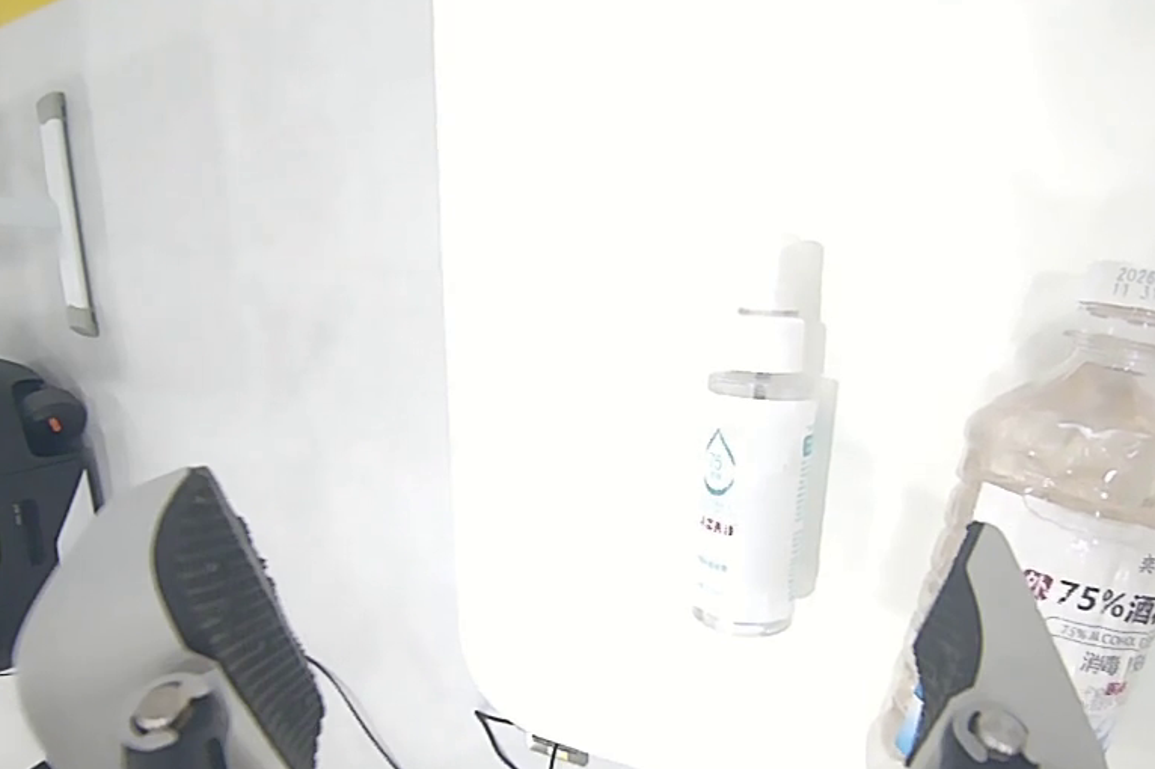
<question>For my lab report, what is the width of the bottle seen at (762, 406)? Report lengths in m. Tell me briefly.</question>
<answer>Somewhere near 0.038 m.</answer>
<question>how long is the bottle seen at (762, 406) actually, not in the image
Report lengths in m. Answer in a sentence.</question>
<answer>It comes to about 0.136 m.</answer>
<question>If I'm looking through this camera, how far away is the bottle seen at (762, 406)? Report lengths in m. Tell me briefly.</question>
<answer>Maybe 0.246 m.</answer>
